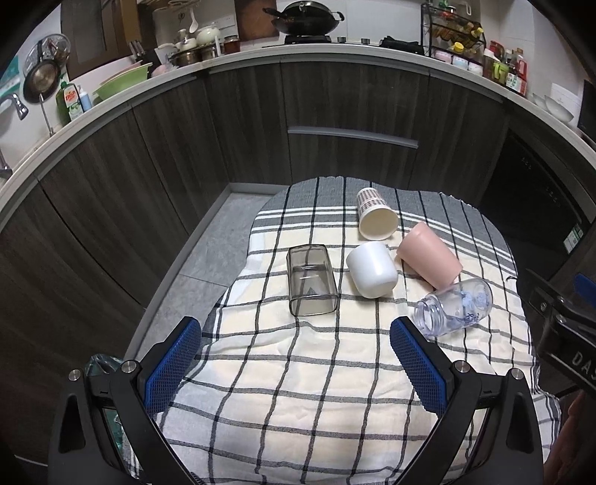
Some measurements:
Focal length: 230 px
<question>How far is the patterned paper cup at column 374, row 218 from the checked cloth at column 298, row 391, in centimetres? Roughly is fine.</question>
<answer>Around 30 cm.</answer>
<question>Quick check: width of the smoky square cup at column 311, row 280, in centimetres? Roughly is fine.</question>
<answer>Around 7 cm.</answer>
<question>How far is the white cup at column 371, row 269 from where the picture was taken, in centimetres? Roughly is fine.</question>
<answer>Around 30 cm.</answer>
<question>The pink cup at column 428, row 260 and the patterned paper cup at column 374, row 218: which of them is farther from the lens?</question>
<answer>The patterned paper cup.</answer>
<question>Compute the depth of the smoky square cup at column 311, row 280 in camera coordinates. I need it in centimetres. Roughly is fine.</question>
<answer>Around 36 cm.</answer>
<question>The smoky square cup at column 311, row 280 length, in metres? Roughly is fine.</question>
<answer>Around 0.11 m.</answer>
